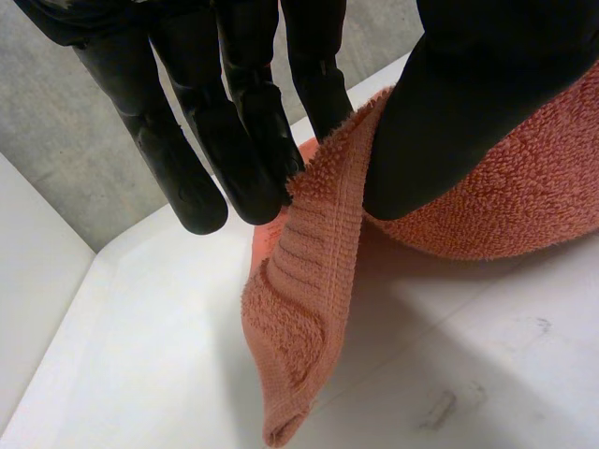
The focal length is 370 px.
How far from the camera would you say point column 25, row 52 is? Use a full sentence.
The distance between the lens and point column 25, row 52 is 51.1 centimeters.

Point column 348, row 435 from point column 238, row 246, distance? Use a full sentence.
Measured in 3D, the distance from point column 348, row 435 to point column 238, row 246 is 21.4 centimeters.

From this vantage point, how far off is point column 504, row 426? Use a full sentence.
From where the picture was taken, point column 504, row 426 is about 10.8 centimeters away.

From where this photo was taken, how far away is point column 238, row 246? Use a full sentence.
From the lens, point column 238, row 246 is about 32.3 centimeters away.

